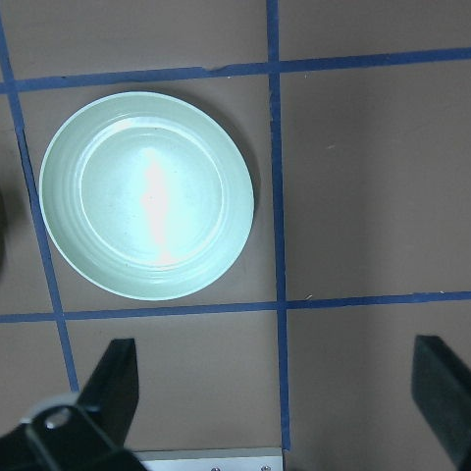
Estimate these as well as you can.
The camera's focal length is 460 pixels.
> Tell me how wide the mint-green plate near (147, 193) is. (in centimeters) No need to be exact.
20 cm.
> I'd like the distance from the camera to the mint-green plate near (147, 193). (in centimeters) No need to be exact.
44 cm.
